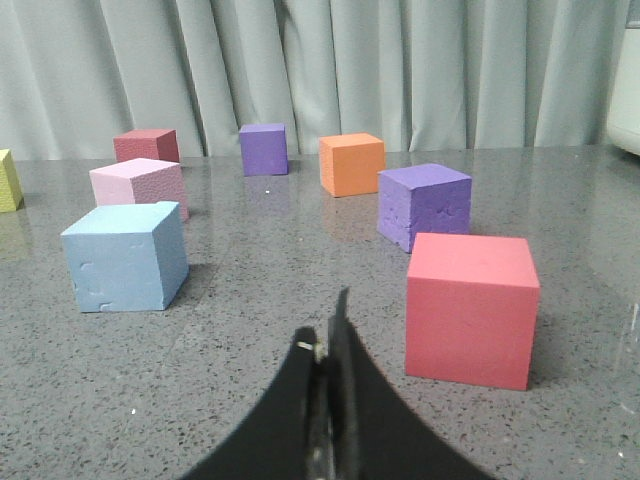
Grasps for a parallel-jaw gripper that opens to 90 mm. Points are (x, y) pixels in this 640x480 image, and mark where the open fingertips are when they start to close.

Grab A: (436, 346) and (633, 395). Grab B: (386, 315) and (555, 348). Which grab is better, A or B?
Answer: B

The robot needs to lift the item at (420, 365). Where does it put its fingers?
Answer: [[390, 298], [550, 314]]

